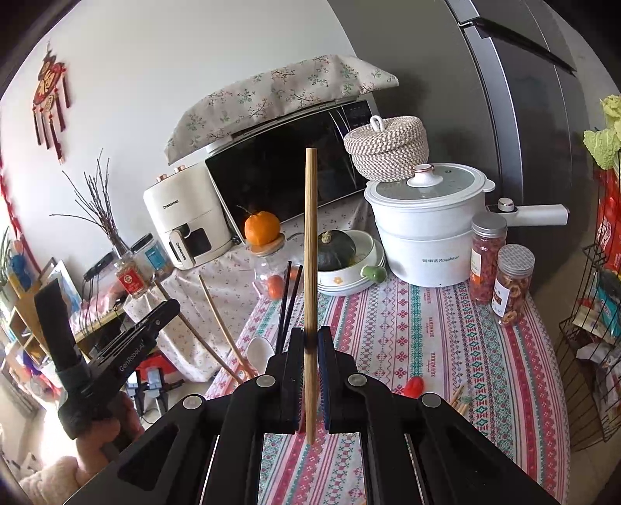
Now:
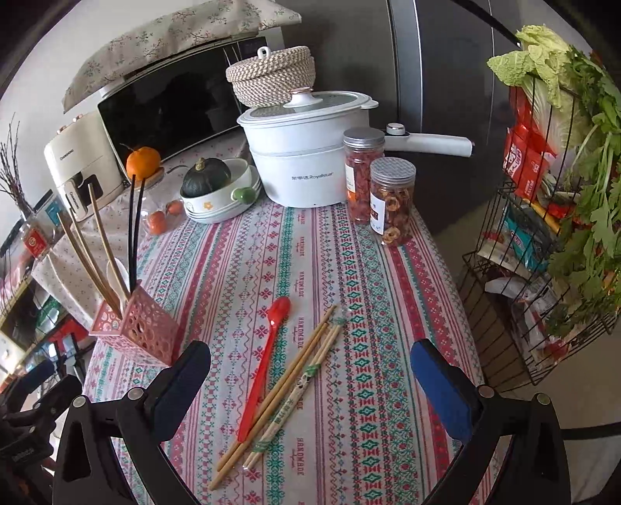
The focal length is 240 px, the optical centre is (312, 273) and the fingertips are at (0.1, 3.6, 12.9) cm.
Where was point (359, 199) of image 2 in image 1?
[483, 282]
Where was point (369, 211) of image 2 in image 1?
[491, 294]
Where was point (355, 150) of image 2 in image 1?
[482, 238]
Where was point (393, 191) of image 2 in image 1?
[516, 280]
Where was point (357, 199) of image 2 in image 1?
[481, 282]
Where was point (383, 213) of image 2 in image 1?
[506, 299]
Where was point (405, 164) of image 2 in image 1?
[525, 253]
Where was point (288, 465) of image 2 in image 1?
out of view
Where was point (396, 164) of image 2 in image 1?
[517, 252]
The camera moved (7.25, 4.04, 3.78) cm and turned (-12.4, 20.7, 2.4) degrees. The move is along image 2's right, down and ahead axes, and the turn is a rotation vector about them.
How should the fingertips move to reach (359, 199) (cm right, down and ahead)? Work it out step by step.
Same point in image 1: (483, 282)
Lens distortion: too large to triangulate
Estimated depth: about 33.7 cm
Right of the camera: about 7.1 cm
Down from the camera: about -10.9 cm
Offset = (right, down, depth) - fingertips = (7.1, -10.9, 33.7) - (0.1, 3.6, 12.9) = (7.0, -14.5, 20.8) cm
Between the fingers? no
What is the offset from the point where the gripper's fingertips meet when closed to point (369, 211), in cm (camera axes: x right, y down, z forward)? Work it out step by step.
Same point in image 1: (491, 294)
Lens distortion: too large to triangulate
Estimated depth: about 34.9 cm
Right of the camera: about 8.8 cm
Down from the camera: about -9.3 cm
Offset = (right, down, depth) - fingertips = (8.8, -9.3, 34.9) - (0.1, 3.6, 12.9) = (8.7, -12.9, 22.0) cm
Between the fingers? no
